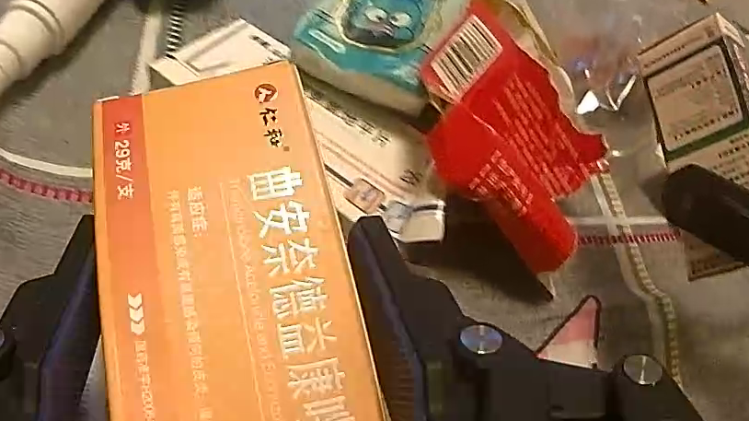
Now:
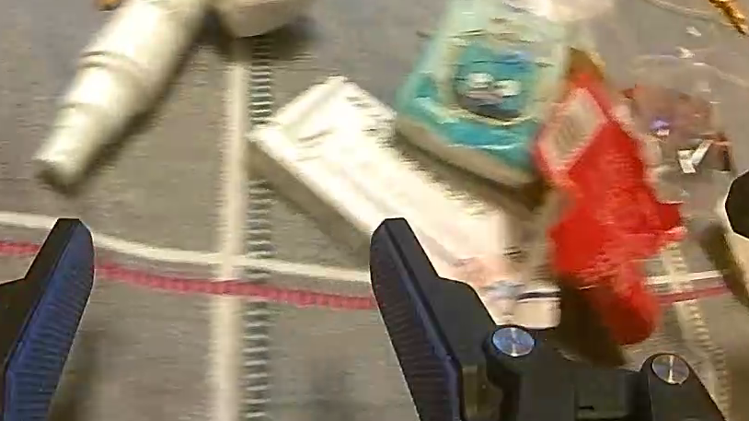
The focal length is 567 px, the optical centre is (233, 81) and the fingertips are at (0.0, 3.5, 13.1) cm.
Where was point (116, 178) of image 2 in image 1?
[29, 107]
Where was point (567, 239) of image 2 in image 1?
[463, 159]
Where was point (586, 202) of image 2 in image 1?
[488, 128]
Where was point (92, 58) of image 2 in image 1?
[11, 3]
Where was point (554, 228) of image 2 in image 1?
[449, 149]
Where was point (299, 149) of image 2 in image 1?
[197, 78]
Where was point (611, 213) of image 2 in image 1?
[521, 144]
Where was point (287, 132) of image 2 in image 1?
[187, 64]
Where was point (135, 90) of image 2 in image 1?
[48, 31]
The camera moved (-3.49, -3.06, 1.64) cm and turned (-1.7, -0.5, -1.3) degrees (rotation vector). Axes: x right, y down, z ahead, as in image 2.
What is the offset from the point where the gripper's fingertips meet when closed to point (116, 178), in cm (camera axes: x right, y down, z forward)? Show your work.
Match in image 1: (29, 107)
Lens distortion: small
Without the rotation = (29, 107) rotated by (1.7, 0.5, 1.3) degrees = (34, 86)
Shift in y = 86 - 178 = -92 px
Pixels from centre = 86 - 81 = 5 px
Depth = (focal length * move down - pixels from centre * move ahead) / shift = (567 * (-3.06) - 5 * 1.64) / (-92) = (-1735.02 - 8.2) / (-92) = -1743.22 / (-92) = 18.9 cm
Right of the camera = (x - centre x) * depth / focal length = (116 - 233) * 18.9 / 567 = -3.9 cm
Down from the camera = (y - centre y) * depth / focal length = (178 - 81) * 18.9 / 567 = 3.2 cm
Offset = (right, down, depth) - fingertips = (-3.9, 3.2, 18.9) - (0.0, 3.5, 13.1) = (-3.9, -0.3, 5.8) cm
Between the fingers? no
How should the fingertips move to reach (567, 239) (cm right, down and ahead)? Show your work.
Match in image 1: (463, 159)
Lens distortion: too large to triangulate
Estimated depth: about 15.1 cm
Right of the camera: about 10.5 cm
Down from the camera: about 4.9 cm
Offset = (right, down, depth) - fingertips = (10.5, 4.9, 15.1) - (0.0, 3.5, 13.1) = (10.5, 1.4, 2.0) cm
Between the fingers? no
